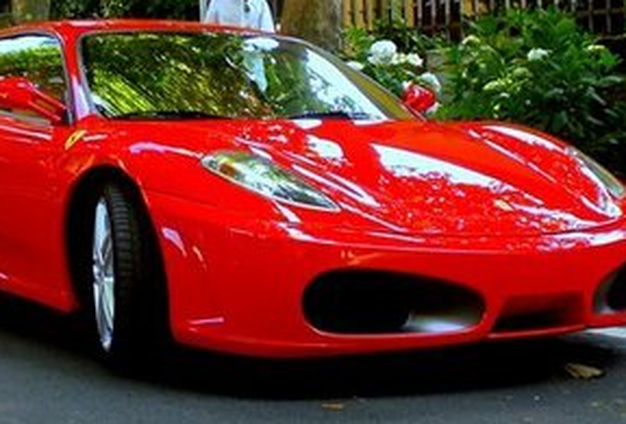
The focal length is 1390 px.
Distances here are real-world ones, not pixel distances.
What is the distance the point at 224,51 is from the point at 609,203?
6.11 feet

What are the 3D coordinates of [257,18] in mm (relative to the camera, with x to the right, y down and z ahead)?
(-438, -1528, 10895)

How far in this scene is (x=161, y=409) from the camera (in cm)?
468

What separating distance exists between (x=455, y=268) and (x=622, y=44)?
19.9 ft

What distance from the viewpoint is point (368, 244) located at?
4577 mm

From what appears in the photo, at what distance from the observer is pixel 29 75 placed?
20.0 feet

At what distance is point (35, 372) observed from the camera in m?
5.24

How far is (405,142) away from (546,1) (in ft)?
20.7

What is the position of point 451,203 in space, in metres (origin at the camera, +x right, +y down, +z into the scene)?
(0.48, -0.03, 4.87)

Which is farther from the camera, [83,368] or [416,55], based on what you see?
[416,55]

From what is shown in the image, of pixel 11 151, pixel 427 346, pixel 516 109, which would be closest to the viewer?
pixel 427 346

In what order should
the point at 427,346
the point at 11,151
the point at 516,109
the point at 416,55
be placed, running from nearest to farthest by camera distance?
the point at 427,346, the point at 11,151, the point at 516,109, the point at 416,55

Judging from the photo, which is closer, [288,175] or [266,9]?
[288,175]

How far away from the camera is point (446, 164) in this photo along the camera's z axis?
5.19 meters

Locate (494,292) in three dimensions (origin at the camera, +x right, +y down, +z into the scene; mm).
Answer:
(608, 269, 4697)

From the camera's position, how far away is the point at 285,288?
459 cm

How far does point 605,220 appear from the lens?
5097 millimetres

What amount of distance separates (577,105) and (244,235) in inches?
210

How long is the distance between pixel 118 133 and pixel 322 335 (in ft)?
3.95

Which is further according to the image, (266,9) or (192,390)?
(266,9)

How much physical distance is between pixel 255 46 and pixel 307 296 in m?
1.95

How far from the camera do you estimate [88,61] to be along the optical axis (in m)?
5.80

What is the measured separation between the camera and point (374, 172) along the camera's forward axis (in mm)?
4986
